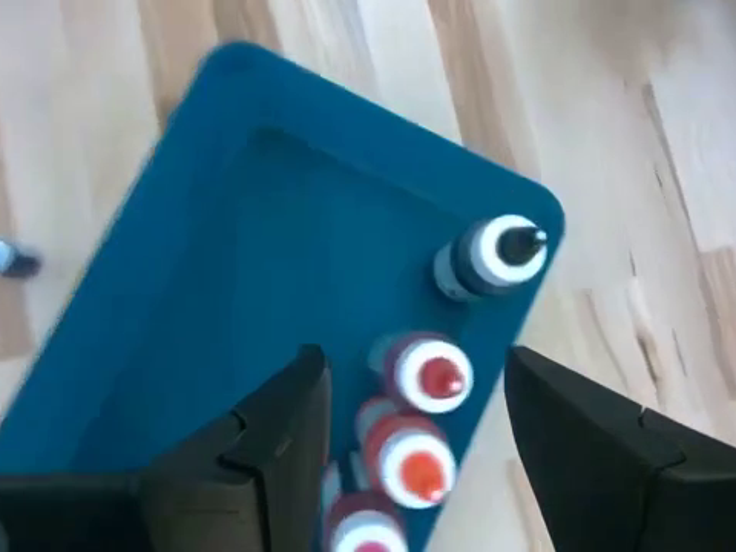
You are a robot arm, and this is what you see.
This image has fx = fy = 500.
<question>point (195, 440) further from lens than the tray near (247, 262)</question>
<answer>no</answer>
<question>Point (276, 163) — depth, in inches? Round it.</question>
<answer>Around 12 in.</answer>
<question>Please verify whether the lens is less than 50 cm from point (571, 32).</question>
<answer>yes</answer>
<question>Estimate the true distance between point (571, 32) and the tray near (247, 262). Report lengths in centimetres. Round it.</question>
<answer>Just about 25 cm.</answer>
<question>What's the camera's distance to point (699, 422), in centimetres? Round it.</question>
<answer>Maybe 30 cm.</answer>
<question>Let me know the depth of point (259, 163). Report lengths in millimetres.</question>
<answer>That's 293 mm.</answer>
